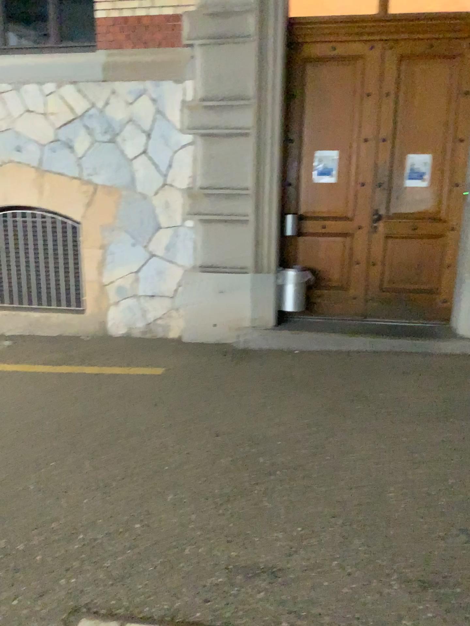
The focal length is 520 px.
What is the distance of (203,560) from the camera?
222cm

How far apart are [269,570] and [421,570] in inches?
24.5

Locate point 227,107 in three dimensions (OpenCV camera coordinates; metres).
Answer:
(-0.06, -1.84, 4.82)

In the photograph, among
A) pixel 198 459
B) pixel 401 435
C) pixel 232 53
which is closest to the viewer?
pixel 198 459

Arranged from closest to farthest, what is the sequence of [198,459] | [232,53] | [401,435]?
[198,459], [401,435], [232,53]

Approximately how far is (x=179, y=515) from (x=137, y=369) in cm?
217

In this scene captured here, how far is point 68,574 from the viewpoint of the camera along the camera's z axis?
216 centimetres

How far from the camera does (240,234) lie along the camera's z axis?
499cm

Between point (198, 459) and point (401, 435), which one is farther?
point (401, 435)

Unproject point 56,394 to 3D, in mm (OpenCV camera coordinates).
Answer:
(-1390, 686, 4066)

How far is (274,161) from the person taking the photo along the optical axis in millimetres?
4789

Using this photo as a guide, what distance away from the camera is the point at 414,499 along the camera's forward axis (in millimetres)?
2609

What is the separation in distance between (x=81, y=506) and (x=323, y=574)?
1.25 m

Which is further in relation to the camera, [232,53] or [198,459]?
[232,53]

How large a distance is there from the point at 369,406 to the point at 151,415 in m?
1.54

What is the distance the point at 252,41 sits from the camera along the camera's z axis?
459 centimetres

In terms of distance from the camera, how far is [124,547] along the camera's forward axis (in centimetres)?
231

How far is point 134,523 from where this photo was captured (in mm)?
2475

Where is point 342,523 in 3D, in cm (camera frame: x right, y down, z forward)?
(51, 102, 244)

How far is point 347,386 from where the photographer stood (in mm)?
4055

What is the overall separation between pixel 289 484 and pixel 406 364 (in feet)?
6.99

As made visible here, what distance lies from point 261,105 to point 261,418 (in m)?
2.80
